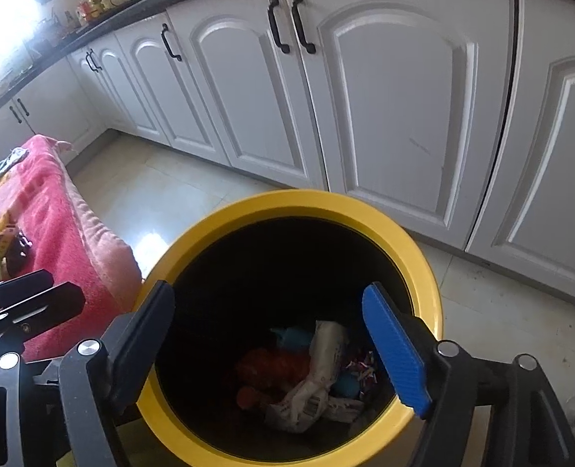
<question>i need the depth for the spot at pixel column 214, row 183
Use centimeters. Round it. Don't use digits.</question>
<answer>one hundred seventeen centimetres</answer>
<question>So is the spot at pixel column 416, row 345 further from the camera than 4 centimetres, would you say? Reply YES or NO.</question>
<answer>YES</answer>
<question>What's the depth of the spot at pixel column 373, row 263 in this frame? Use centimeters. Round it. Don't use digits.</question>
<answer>twenty-nine centimetres</answer>
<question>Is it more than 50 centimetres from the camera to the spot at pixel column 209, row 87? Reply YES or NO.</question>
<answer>YES</answer>
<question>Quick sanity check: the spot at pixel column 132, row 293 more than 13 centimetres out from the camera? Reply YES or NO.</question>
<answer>YES</answer>
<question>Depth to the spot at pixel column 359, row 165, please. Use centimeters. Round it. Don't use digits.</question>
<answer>sixty-seven centimetres</answer>
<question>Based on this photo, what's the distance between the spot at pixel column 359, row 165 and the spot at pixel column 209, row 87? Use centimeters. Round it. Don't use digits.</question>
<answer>forty-seven centimetres</answer>
